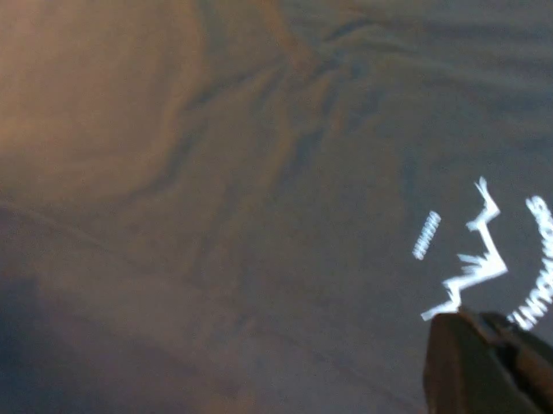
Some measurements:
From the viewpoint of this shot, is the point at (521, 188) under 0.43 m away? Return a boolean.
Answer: True
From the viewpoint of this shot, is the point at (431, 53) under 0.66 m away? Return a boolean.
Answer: True
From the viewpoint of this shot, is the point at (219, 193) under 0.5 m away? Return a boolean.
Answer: True
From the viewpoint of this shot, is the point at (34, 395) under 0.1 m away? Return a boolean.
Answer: False
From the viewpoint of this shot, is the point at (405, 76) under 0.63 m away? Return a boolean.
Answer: True
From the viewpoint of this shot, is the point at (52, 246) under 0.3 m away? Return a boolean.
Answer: False
